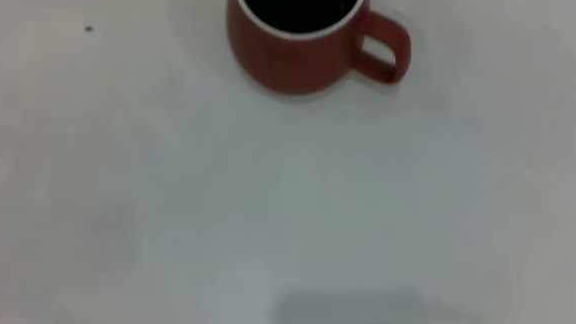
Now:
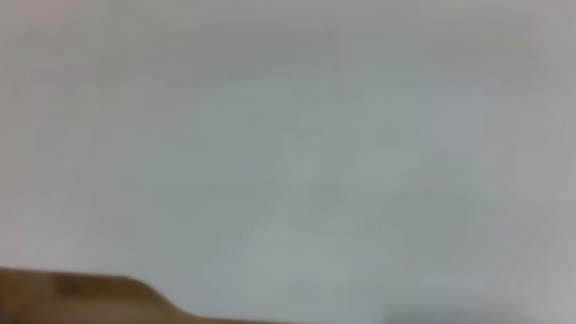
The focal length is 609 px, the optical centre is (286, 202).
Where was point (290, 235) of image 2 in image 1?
out of view
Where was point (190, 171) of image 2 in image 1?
[122, 295]
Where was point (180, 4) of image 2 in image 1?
[175, 110]
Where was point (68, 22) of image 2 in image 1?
[47, 84]
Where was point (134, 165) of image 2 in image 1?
[64, 268]
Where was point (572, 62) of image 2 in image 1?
[548, 320]
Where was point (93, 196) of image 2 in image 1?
[6, 287]
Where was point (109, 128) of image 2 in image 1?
[51, 218]
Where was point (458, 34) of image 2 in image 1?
[446, 249]
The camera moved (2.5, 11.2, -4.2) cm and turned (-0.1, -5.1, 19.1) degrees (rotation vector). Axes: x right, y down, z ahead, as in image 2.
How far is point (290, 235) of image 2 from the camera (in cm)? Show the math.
Match in image 1: out of view, so can't triangulate
Depth by eye ≈ 44.4 cm
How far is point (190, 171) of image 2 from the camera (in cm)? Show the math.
Match in image 1: (122, 295)
Lens distortion: small
Without the rotation = (122, 295) rotated by (0.1, 5.1, -19.1) degrees = (216, 331)
Parallax in y = 331 - 171 = 160 px
Pixels from centre = 331 - 202 = 129 px
Depth = (focal length * move down - pixels from centre * move ahead) / parallax = (609 * 11.2 - 129 * (-4.2)) / 160 = (6820.8 - (-541.8)) / 160 = 7362.6 / 160 = 46.0 cm
